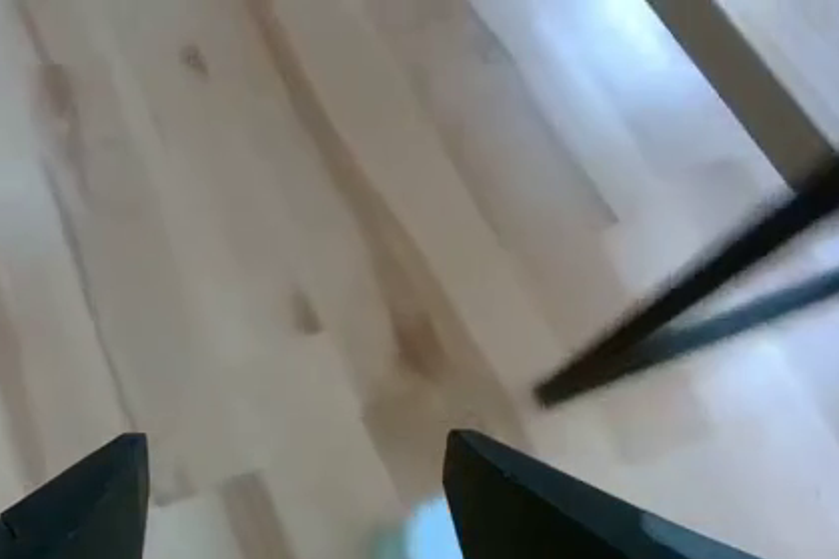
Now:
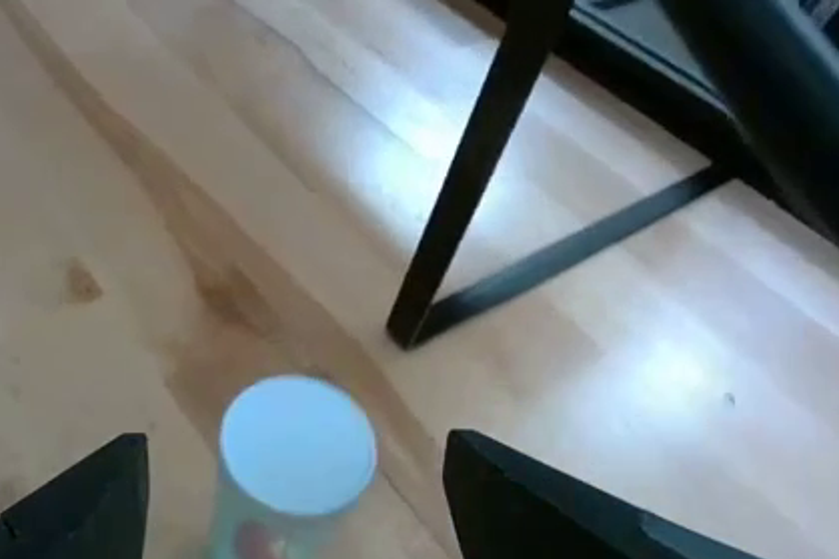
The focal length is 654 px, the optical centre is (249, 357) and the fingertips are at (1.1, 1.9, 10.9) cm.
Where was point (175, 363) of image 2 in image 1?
[368, 401]
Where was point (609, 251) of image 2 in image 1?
[758, 329]
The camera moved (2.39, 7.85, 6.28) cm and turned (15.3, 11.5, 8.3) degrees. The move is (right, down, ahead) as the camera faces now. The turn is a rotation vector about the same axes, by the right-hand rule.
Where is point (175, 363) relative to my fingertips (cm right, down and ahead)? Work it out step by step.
Same point in image 1: (368, 401)
Lens distortion: small
Without the rotation = (368, 401) rotated by (-15.3, -11.5, -8.3) degrees = (256, 573)
Disparity in y = 573 - 363 = 210 px
Pixels from centre = 573 - 357 = 216 px
Depth = (focal length * move down - pixels from centre * move ahead) / disparity = (654 * 7.85 - 216 * 6.28) / 210 = (5133.9 - 1356.48) / 210 = 3777.42 / 210 = 18.0 cm
Right of the camera = (x - centre x) * depth / focal length = (175 - 249) * 18.0 / 654 = -2.0 cm
Down from the camera = (y - centre y) * depth / focal length = (363 - 357) * 18.0 / 654 = 0.2 cm
Offset = (right, down, depth) - fingertips = (-2.0, 0.2, 18.0) - (1.1, 1.9, 10.9) = (-3.1, -1.7, 7.1) cm
Between the fingers? no
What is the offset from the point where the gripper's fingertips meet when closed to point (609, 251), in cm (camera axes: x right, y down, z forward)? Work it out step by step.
Same point in image 1: (758, 329)
Lens distortion: small
Without the rotation = (758, 329) rotated by (-15.3, -11.5, -8.3) degrees = (581, 441)
Disparity in y = 441 - 251 = 190 px
Pixels from centre = 441 - 357 = 84 px
Depth = (focal length * move down - pixels from centre * move ahead) / disparity = (654 * 7.85 - 84 * 6.28) / 190 = (5133.9 - 527.52) / 190 = 4606.38 / 190 = 24.2 cm
Right of the camera ~ 13.5 cm
Down from the camera ~ -4.0 cm
Offset = (right, down, depth) - fingertips = (13.5, -4.0, 24.2) - (1.1, 1.9, 10.9) = (12.4, -5.9, 13.3) cm
Between the fingers? no
